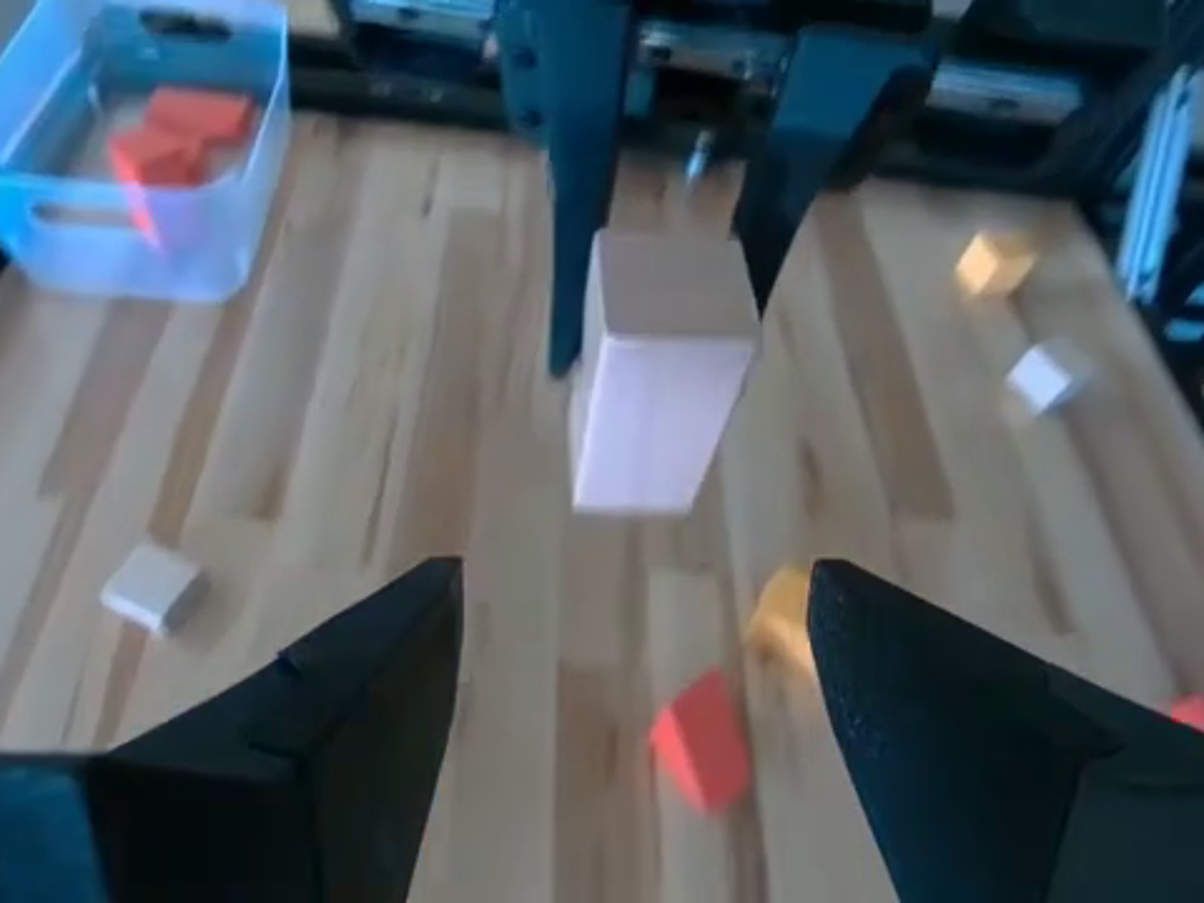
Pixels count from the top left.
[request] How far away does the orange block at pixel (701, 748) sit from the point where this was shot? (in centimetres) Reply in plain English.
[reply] Measured from the camera, the orange block at pixel (701, 748) is 33.2 centimetres away.
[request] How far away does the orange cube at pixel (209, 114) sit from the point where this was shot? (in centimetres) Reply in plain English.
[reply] Measured from the camera, the orange cube at pixel (209, 114) is 53.0 centimetres away.
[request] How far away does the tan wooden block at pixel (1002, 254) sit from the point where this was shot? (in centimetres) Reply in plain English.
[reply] Measured from the camera, the tan wooden block at pixel (1002, 254) is 54.1 centimetres away.
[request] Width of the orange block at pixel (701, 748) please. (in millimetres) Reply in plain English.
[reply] From the image, the width of the orange block at pixel (701, 748) is estimated at 35 millimetres.
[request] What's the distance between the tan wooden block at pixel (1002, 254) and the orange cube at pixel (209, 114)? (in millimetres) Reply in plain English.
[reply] The distance separating the tan wooden block at pixel (1002, 254) and the orange cube at pixel (209, 114) is roughly 534 millimetres.
